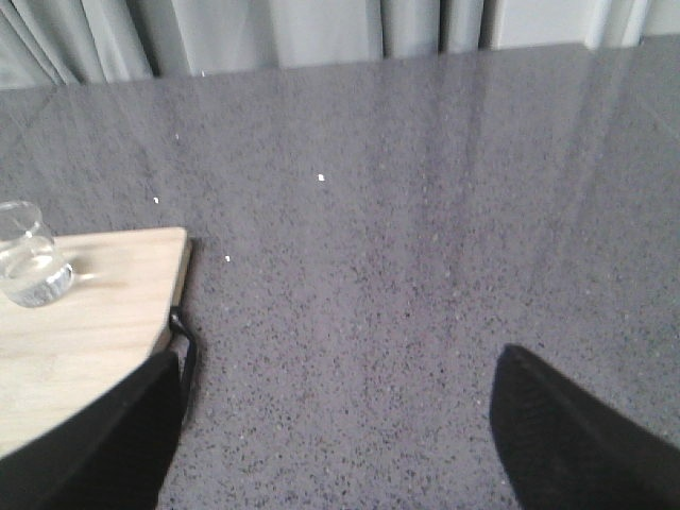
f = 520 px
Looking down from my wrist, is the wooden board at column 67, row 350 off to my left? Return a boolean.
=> true
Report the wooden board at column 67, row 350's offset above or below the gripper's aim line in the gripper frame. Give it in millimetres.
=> It's 116 millimetres down in the gripper's frame.
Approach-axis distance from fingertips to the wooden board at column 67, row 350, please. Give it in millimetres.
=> I'd say 203 millimetres.
